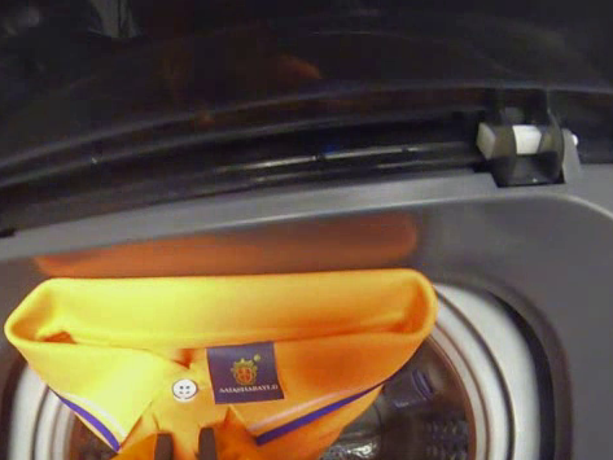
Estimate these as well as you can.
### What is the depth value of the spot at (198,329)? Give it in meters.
The spot at (198,329) sits about 0.147 m away.

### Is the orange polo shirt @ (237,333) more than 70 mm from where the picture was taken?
yes

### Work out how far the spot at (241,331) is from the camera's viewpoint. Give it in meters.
About 0.151 m from the camera.

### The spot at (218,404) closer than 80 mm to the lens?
no

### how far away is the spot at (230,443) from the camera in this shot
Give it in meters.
0.115 m from the camera.

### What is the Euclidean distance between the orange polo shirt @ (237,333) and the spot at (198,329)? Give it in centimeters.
About 1.5 cm.

